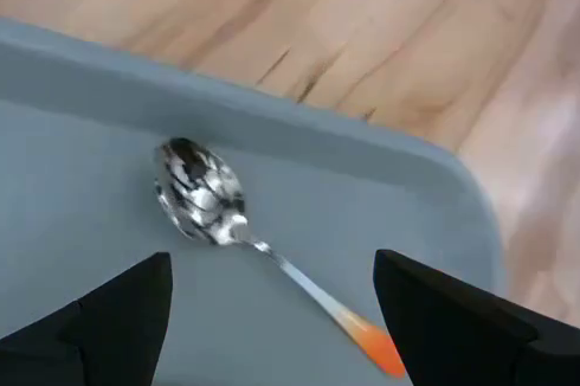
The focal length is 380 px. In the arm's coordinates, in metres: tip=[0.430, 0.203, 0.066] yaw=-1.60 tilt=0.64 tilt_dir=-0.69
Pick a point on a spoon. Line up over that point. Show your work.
Spoon: at (201, 204)
Spot straight below the gripper: (203, 265)
Offset right in the image ~ -0.011 m
Offset up in the image ~ 0.023 m
Image right, in the arm's axes = (cos(yaw), sin(yaw)) = (cos(-1.60), sin(-1.60)) = (-0.029, -1.000)
Image up, in the arm's axes = (-sin(yaw), cos(yaw)) = (1.000, -0.029)
Move = offset right * image right + offset up * image up = -0.011 * (-0.029, -1.000) + 0.023 * (1.000, -0.029) = (0.023, 0.010) m
New position = tip + move = (0.430, 0.203) + (0.023, 0.010) = (0.453, 0.213) m
Distance to move = sqrt(0.023**2 + 0.010**2) = 0.025 m
Lined up before moving (within 0.02 m)? 0.025 >= 0.02, so no
